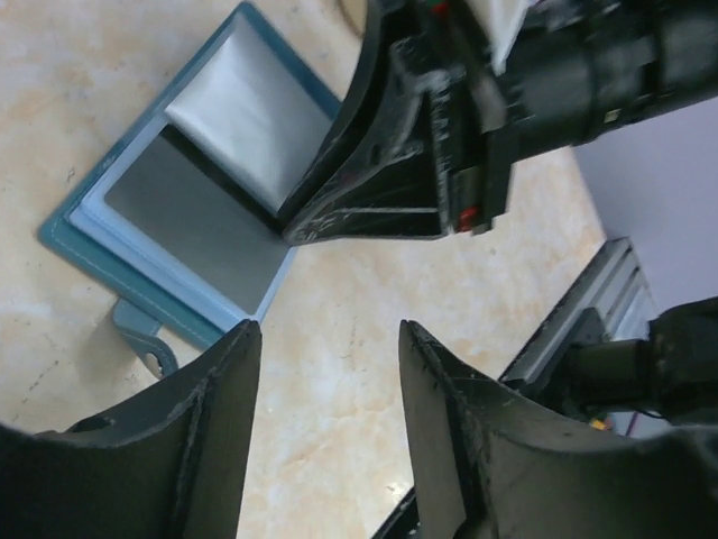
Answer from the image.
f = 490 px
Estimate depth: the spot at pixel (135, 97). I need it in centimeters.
It's about 22.3cm away.
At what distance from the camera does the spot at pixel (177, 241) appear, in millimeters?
That's 212mm.
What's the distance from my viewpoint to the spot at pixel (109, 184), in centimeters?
It's 19.7cm away.
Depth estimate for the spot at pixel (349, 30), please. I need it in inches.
Maybe 14.0in.
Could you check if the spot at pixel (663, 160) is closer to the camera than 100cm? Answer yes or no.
yes
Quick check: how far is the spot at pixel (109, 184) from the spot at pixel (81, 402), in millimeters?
Around 89mm.
